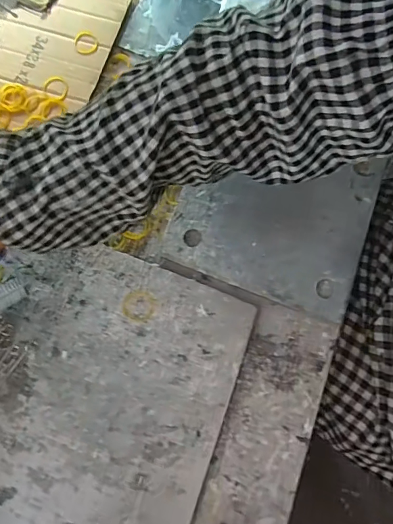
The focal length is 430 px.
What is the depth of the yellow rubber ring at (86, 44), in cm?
51.6
